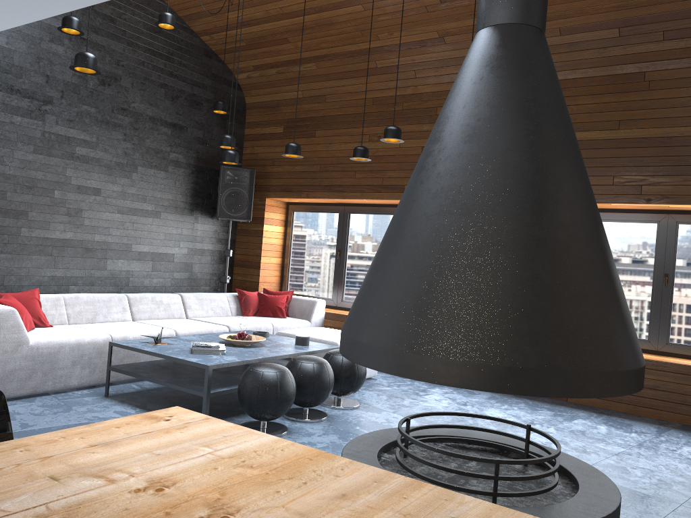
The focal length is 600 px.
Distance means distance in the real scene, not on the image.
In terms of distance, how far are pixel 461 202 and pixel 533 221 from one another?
26 cm

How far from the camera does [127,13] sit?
6.79 m

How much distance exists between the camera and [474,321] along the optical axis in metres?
1.96

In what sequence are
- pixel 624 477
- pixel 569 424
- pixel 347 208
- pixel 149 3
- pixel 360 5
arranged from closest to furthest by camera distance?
pixel 624 477 → pixel 569 424 → pixel 360 5 → pixel 149 3 → pixel 347 208

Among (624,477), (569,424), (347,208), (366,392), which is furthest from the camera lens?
(347,208)

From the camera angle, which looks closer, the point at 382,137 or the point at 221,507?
the point at 221,507

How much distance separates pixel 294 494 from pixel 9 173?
5702 mm

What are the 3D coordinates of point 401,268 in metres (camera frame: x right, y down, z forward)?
(0.21, 0.04, 2.18)

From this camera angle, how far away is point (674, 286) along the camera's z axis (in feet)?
19.1

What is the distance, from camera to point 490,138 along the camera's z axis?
7.16 ft

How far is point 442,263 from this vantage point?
2077 mm

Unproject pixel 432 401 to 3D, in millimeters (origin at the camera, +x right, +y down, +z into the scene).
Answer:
(790, 1302, 5411)

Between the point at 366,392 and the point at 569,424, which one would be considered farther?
the point at 366,392

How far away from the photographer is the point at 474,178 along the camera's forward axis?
215 centimetres

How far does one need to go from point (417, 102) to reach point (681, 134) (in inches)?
109

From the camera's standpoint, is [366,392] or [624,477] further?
[366,392]

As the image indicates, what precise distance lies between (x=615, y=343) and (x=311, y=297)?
21.0 ft

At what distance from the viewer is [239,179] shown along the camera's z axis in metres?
7.75

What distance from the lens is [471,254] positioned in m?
2.04

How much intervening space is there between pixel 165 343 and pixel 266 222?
366 cm

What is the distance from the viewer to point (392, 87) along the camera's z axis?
280 inches

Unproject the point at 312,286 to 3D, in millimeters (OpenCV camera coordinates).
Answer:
(-452, 404, 8259)

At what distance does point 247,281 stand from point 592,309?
21.9 ft
